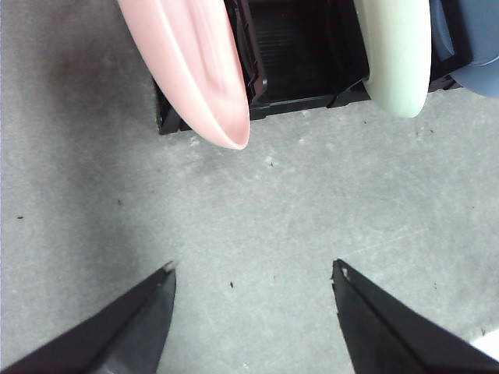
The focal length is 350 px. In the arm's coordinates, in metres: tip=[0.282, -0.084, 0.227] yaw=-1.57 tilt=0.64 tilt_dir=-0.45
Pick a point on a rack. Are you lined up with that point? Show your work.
Rack: at (296, 54)
Spot straight below the gripper: (185, 267)
Offset right in the picture: about 0.105 m
Offset up in the picture: about 0.217 m
Picture right, in the arm's axes = (cos(yaw), sin(yaw)) = (cos(-1.57), sin(-1.57)) = (0.001, -1.000)
Picture up, in the arm's axes = (-sin(yaw), cos(yaw)) = (1.000, 0.001)
Move = offset right * picture right + offset up * picture up = 0.105 * (0.001, -1.000) + 0.217 * (1.000, 0.001) = (0.217, -0.105) m
Goal = tip + move = (0.282, -0.084) + (0.217, -0.105) = (0.499, -0.189) m
Distance to move = sqrt(0.217^2 + (-0.105)^2) = 0.241 m
Lined up (within 0.02 m)? 0.241 >= 0.02, so no
